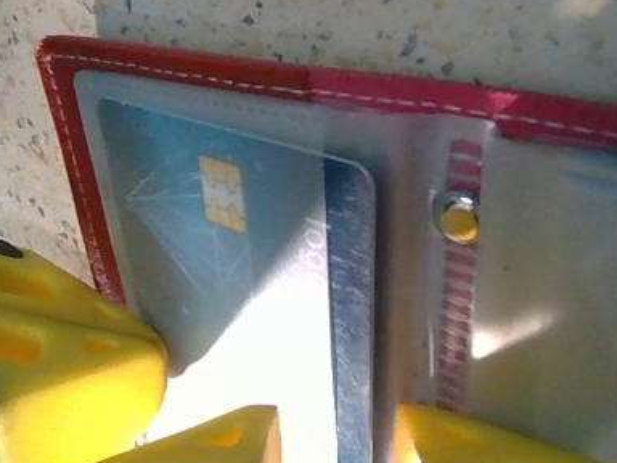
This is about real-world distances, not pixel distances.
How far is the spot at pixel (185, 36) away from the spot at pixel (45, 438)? That's roughly 7 cm.
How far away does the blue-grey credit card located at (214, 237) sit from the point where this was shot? Roughly 10 cm.
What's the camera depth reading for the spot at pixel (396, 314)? Its depth is about 9 cm.
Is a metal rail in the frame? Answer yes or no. No.
